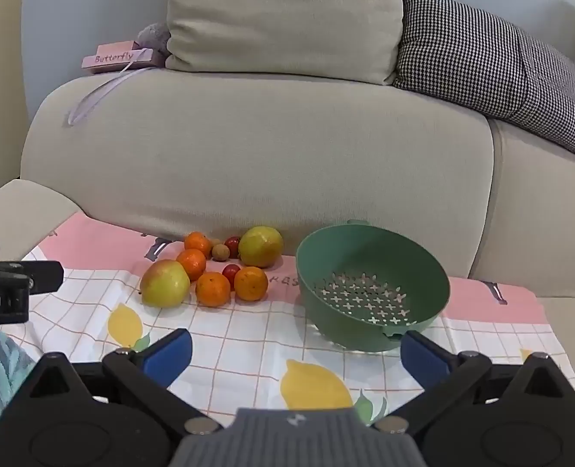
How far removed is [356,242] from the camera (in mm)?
461

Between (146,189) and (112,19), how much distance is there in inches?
19.17

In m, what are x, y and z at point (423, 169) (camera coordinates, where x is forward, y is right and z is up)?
(0.475, 0.214, 0.103)

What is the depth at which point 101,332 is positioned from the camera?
1.113ft

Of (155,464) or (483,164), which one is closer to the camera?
(155,464)

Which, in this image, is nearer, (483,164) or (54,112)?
(483,164)

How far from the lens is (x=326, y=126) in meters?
0.48

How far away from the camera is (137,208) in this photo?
0.53 metres

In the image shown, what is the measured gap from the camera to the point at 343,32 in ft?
1.50

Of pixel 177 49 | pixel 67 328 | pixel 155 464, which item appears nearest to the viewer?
pixel 155 464

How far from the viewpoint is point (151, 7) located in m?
0.55

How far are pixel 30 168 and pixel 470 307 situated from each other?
0.91 meters

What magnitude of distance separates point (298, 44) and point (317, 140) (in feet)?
0.56

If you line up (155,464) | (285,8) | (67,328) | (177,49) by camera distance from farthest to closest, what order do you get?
(177,49) > (285,8) > (67,328) > (155,464)

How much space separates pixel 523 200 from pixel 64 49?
3.728 ft

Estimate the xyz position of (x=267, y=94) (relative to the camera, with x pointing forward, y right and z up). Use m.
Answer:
(0.482, -0.032, 0.220)

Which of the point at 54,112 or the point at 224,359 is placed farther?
the point at 54,112

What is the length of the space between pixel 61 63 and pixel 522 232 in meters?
1.17

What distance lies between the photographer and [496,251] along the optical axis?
0.49m

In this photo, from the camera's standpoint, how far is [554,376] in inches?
2.39

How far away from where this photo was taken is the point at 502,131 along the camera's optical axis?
1.552ft

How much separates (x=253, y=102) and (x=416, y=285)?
0.37 metres

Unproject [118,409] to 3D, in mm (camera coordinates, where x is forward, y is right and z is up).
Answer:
(56, -37, -37)
